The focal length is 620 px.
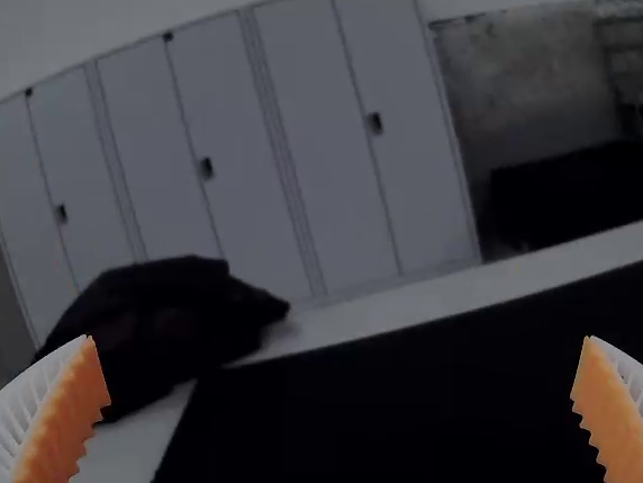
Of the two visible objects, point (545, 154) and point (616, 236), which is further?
point (545, 154)

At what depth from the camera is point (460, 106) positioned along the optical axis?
3.80 meters

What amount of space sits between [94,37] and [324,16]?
4.462 ft

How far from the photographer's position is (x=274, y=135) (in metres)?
3.38

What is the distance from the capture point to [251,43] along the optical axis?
3.25 meters

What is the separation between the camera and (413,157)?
342.2cm

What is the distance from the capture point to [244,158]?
3.42 m

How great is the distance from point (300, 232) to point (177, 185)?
0.76 metres

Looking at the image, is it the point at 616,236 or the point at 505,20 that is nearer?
the point at 616,236

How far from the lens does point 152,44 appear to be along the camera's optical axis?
3.25 metres

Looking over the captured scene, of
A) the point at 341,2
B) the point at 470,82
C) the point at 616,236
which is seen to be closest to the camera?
the point at 616,236

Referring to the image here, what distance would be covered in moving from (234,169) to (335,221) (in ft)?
2.11

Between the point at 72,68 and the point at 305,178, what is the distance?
157.2cm

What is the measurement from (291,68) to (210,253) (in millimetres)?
1154

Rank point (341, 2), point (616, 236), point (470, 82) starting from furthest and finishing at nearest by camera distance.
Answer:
point (470, 82)
point (341, 2)
point (616, 236)

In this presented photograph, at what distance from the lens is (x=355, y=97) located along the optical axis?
3.34 m

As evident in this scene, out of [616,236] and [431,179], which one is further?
[431,179]

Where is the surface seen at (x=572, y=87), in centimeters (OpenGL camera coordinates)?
(168.2, 105.0, -376.4)

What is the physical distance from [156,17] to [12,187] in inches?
54.51

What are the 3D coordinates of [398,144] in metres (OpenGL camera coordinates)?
(0.426, 0.538, -3.402)

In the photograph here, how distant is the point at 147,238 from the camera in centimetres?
351.6

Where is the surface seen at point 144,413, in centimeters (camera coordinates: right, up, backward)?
(-26.5, -25.3, -85.5)

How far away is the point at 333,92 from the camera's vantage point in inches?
131.08
